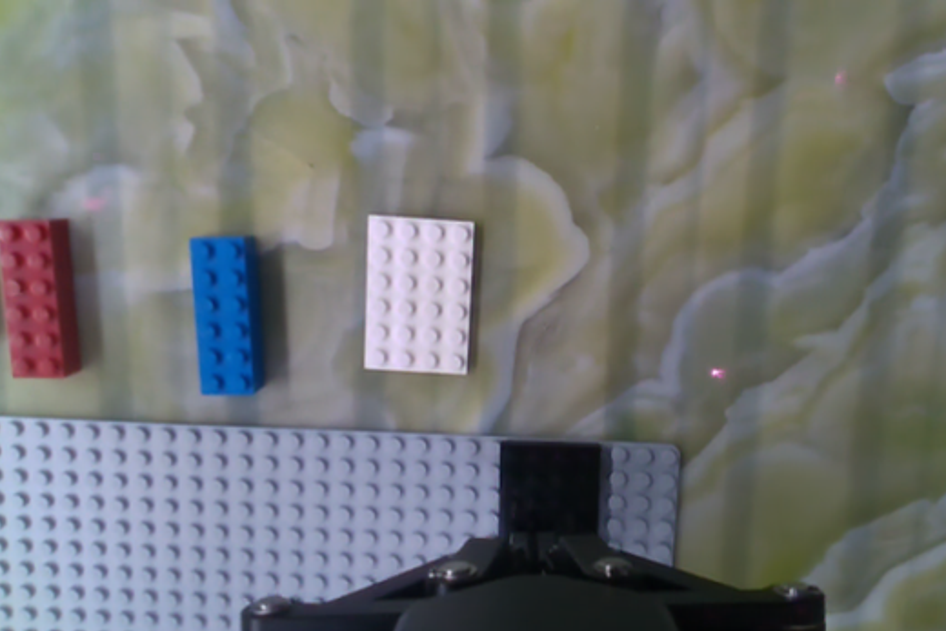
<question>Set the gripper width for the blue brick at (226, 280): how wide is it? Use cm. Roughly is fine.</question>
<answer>2 centimetres.</answer>
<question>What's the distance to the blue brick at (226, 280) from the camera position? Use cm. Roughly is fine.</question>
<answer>24 centimetres.</answer>
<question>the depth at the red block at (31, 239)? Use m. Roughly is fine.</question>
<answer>0.24 metres.</answer>
